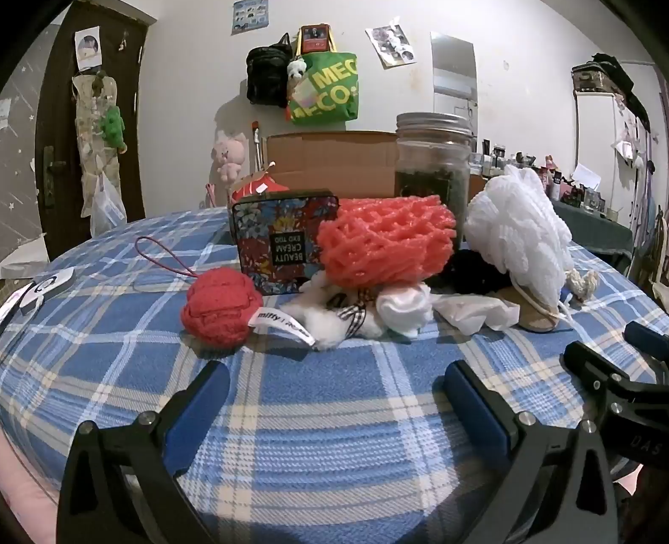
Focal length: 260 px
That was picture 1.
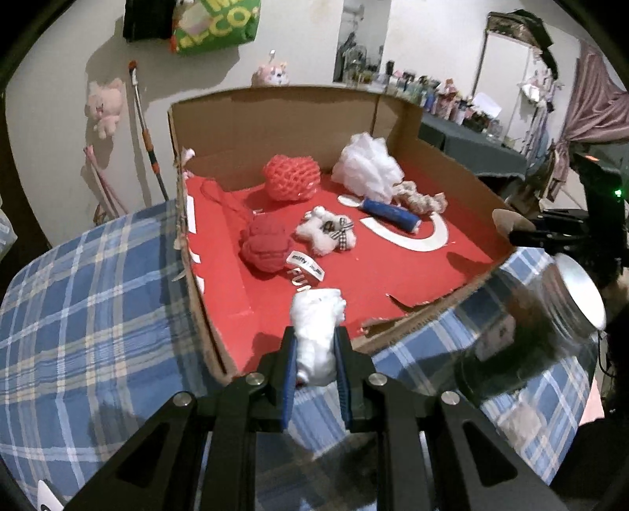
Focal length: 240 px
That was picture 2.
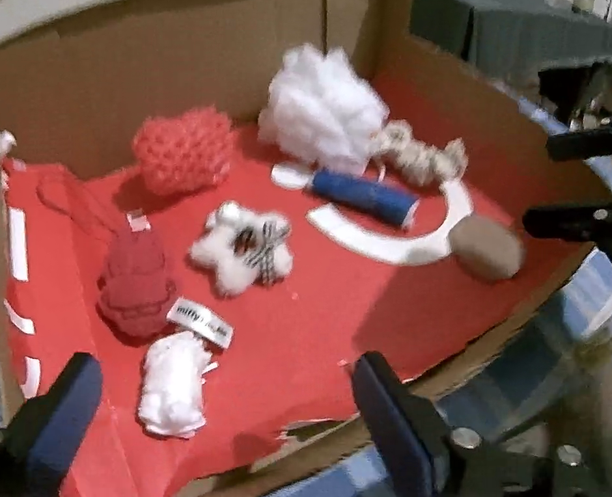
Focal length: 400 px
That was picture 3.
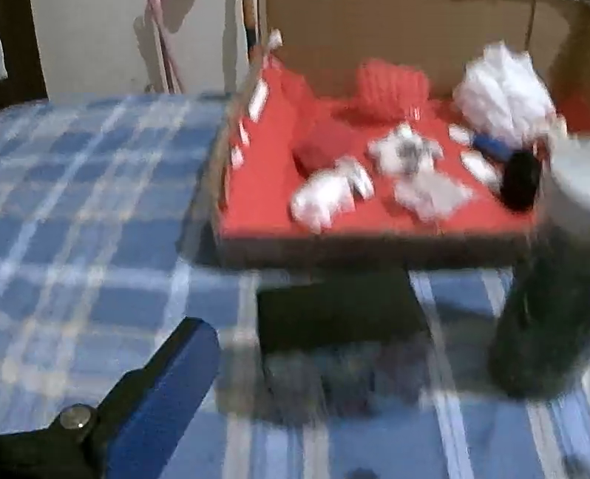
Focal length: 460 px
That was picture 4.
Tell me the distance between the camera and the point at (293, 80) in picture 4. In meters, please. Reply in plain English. The distance between the lens and the point at (293, 80) in picture 4 is 0.442m.
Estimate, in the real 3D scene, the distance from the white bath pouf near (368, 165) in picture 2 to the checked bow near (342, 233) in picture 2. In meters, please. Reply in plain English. Straight-line distance, the white bath pouf near (368, 165) in picture 2 to the checked bow near (342, 233) in picture 2: 0.116m.
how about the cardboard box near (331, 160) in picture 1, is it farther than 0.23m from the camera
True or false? true
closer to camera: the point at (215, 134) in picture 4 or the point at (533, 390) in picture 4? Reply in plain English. Of the point at (215, 134) in picture 4 and the point at (533, 390) in picture 4, nearest the camera position is the point at (533, 390) in picture 4.
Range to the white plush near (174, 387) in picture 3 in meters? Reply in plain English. The distance between the lens and the white plush near (174, 387) in picture 3 is 0.167m.
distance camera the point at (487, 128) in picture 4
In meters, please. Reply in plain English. The distance from the camera to the point at (487, 128) in picture 4 is 0.389m.
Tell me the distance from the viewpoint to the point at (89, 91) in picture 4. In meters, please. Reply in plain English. The point at (89, 91) in picture 4 appears at a camera distance of 1.464m.
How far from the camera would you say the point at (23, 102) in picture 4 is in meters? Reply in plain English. The estimated depth of the point at (23, 102) in picture 4 from the camera is 1.342m.
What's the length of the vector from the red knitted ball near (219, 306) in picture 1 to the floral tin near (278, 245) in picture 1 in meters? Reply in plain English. Taking depth into account, the red knitted ball near (219, 306) in picture 1 and the floral tin near (278, 245) in picture 1 are 0.064m apart.
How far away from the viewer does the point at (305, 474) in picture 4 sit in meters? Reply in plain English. Judging by eye, the point at (305, 474) in picture 4 is 0.191m from the camera.
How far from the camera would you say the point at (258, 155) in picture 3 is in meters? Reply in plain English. The range from the camera to the point at (258, 155) in picture 3 is 0.312m.
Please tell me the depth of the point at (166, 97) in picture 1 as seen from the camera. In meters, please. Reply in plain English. The camera is separated from the point at (166, 97) in picture 1 by 1.035m.
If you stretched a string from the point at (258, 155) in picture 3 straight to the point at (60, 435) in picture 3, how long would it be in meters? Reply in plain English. The straight-line distance between the point at (258, 155) in picture 3 and the point at (60, 435) in picture 3 is 0.270m.
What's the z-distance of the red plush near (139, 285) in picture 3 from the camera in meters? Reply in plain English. The camera is separated from the red plush near (139, 285) in picture 3 by 0.191m.
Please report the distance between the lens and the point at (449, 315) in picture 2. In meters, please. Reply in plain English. The camera sees the point at (449, 315) in picture 2 at a depth of 0.203m.
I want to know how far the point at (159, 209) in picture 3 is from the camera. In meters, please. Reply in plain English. The point at (159, 209) in picture 3 sits 0.269m from the camera.
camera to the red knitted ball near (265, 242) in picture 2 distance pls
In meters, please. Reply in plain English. Seen from the camera, the red knitted ball near (265, 242) in picture 2 lies at a depth of 0.199m.
